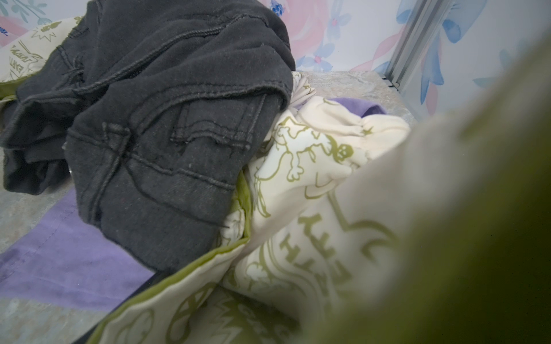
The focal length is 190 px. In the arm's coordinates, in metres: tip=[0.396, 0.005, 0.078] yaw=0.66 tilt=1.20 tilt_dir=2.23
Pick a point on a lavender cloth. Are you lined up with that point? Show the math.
Lavender cloth: pixel (59, 261)
Where the gripper would land if lowered vertically: (259, 307)
Gap right in the image ≈ -0.169 m
Gap up in the image ≈ 0.031 m
Image right, in the arm's axes = (cos(yaw), sin(yaw)) = (cos(0.66), sin(0.66)) = (0.790, 0.613)
Image up, in the arm's axes = (-sin(yaw), cos(yaw)) = (-0.613, 0.790)
Move = gap right * image right + gap up * image up = -0.169 * (0.790, 0.613) + 0.031 * (-0.613, 0.790) = (-0.153, -0.079) m
New position = tip + move = (0.396, 0.005) + (-0.153, -0.079) = (0.243, -0.074) m
Length of the move = sqrt((-0.153)^2 + (-0.079)^2) = 0.172 m
Lined up (within 0.02 m)? 0.172 >= 0.02, so no
